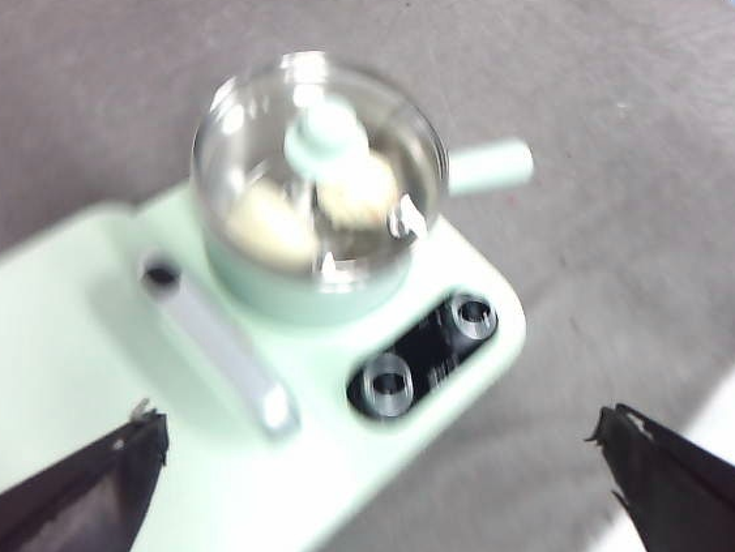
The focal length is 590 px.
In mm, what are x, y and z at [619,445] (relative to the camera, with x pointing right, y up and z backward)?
(48, -32, -110)

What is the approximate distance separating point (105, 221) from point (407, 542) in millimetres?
301

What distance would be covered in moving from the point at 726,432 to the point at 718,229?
0.21 metres

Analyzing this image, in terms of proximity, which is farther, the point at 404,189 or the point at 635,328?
the point at 635,328

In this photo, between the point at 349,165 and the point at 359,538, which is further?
the point at 359,538

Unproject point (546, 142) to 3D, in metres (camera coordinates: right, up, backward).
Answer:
(0.182, 0.136, -0.601)

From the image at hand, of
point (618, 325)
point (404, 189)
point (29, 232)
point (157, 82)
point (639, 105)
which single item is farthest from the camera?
point (639, 105)

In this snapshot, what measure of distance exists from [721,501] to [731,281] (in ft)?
1.85

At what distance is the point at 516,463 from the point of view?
0.45m

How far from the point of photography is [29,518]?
0.274 ft

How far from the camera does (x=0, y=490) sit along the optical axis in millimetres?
322

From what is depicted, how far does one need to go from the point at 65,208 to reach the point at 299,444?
0.29 m

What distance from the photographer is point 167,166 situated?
519 millimetres

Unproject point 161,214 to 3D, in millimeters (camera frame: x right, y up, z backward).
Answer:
(-147, 44, -429)

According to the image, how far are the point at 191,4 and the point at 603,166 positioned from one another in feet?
1.46

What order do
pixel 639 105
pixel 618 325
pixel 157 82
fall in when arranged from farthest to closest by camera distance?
pixel 639 105 → pixel 157 82 → pixel 618 325

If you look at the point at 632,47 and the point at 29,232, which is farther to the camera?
the point at 632,47

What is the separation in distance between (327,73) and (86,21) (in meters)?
0.32

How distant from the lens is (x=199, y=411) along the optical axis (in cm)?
35.0

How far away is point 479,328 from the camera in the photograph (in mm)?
420

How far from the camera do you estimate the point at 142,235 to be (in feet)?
1.29

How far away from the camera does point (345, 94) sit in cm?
39.0

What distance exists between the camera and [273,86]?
0.38m
